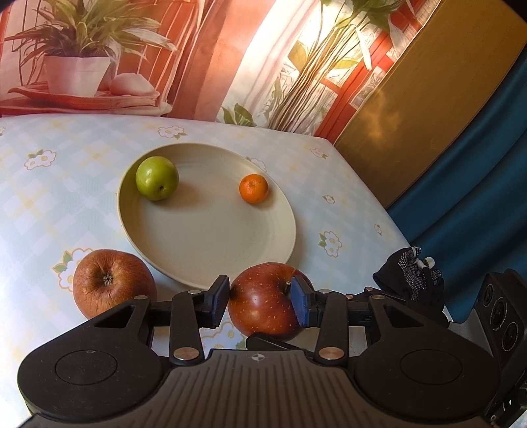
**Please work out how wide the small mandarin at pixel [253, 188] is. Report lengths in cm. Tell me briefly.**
Measured across, the small mandarin at pixel [253, 188] comes to 3.6cm.

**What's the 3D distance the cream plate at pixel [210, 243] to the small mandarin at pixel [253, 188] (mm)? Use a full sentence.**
The distance from the cream plate at pixel [210, 243] to the small mandarin at pixel [253, 188] is 85mm.

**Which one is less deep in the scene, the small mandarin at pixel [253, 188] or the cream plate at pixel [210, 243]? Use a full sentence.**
Between the small mandarin at pixel [253, 188] and the cream plate at pixel [210, 243], the one closer to the camera is the cream plate.

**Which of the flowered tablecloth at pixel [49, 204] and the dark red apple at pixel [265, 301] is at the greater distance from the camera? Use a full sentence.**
Comparing how far the flowered tablecloth at pixel [49, 204] and the dark red apple at pixel [265, 301] are from the camera, the farther is the flowered tablecloth.

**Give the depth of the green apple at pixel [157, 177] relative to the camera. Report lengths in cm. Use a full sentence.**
The camera is separated from the green apple at pixel [157, 177] by 22.0cm.

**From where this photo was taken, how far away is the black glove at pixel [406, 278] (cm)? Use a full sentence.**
Measured from the camera, the black glove at pixel [406, 278] is 33.0cm away.

